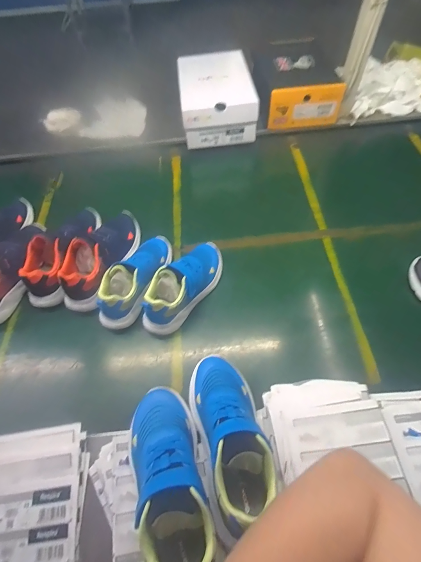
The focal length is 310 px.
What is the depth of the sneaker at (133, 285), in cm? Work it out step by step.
Edges: (161, 235), (106, 328)
True size parallel to the image plane: about 21.7 cm
Size in pixels = sqrt((161 - 106)^2 + (328 - 235)^2) = 108 px
Depth = focal length * true size / size in pixels = 310 * 21.7 / 108 = 62.3 cm
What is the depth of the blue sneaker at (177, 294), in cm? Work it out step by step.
Edges: (216, 245), (143, 326)
True size parallel to the image plane: about 21.5 cm
Size in pixels = sqrt((216 - 143)^2 + (326 - 245)^2) = 109 px
Depth = focal length * true size / size in pixels = 310 * 21.5 / 109 = 61.1 cm
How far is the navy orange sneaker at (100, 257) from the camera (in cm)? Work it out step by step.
Edges: (130, 212), (65, 306)
True size parallel to the image plane: about 24.3 cm
Size in pixels = sqrt((130 - 65)^2 + (306 - 212)^2) = 114 px
Depth = focal length * true size / size in pixels = 310 * 24.3 / 114 = 66.1 cm
